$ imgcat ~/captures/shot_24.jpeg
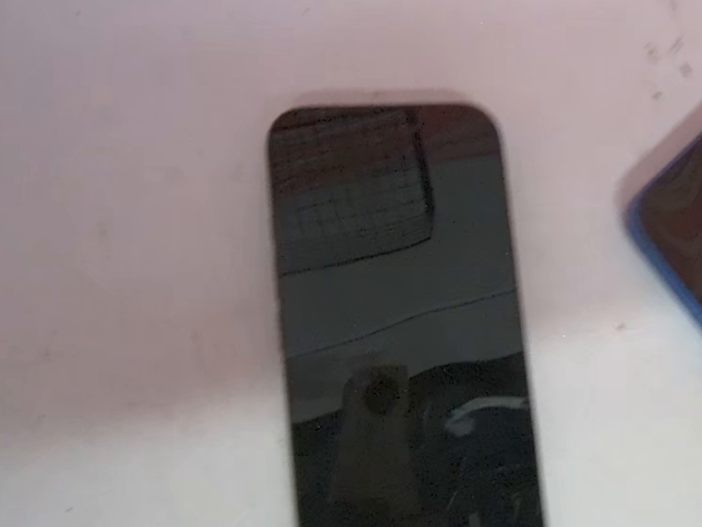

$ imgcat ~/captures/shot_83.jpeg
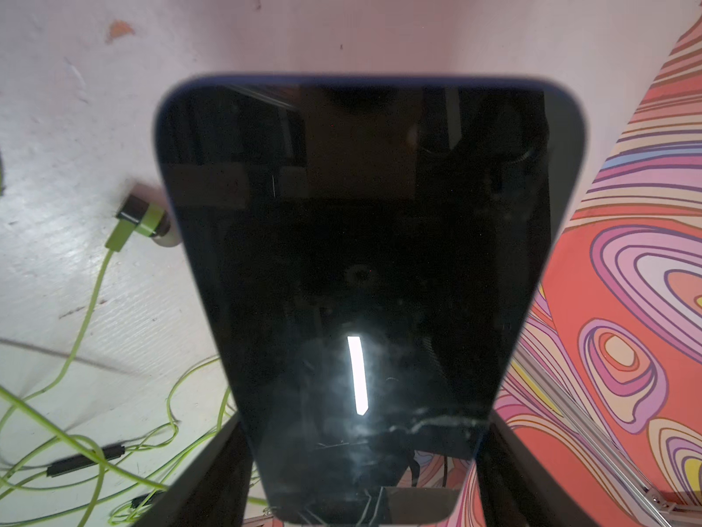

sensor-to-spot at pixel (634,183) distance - 15 in
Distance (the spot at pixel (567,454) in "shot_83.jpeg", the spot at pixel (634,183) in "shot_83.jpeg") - 24 in
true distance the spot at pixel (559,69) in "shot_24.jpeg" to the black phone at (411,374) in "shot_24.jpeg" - 5 in
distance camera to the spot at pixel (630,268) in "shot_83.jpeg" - 18 in
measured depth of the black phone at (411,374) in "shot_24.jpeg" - 8 in
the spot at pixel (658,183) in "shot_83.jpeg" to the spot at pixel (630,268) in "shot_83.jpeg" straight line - 6 in
